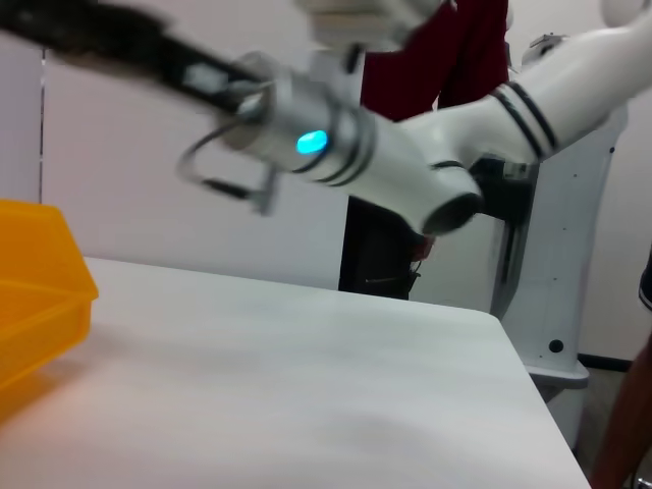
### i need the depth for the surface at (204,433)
roughly 0.400 m

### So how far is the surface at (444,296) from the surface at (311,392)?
roughly 2.025 m

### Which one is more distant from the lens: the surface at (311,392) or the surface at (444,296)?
the surface at (444,296)

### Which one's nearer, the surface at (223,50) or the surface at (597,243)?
the surface at (223,50)

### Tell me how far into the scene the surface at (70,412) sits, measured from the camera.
roughly 0.410 m

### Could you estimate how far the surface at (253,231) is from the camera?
roughly 0.794 m

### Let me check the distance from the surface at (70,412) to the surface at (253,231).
roughly 0.412 m

